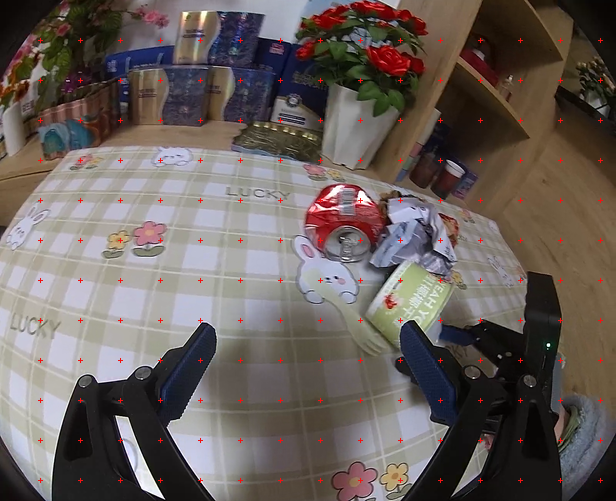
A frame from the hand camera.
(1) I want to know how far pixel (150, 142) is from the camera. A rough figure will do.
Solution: 412 mm
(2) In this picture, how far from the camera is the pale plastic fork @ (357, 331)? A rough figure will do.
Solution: 226 mm
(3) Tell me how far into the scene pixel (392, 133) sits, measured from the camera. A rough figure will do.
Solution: 505 mm
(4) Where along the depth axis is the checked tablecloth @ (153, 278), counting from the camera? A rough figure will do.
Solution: 196 mm
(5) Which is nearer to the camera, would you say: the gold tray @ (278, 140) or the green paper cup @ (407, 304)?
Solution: the green paper cup
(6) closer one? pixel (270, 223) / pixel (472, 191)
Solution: pixel (270, 223)
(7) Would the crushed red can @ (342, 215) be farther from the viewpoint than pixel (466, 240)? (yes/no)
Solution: no
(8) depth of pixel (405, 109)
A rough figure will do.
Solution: 449 mm
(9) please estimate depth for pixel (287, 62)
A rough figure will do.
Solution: 491 mm
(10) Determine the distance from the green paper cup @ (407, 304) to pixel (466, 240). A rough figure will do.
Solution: 404 mm
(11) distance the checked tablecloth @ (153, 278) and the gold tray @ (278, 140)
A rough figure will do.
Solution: 475 mm
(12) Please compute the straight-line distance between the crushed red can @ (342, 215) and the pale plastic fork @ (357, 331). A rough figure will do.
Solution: 132 mm
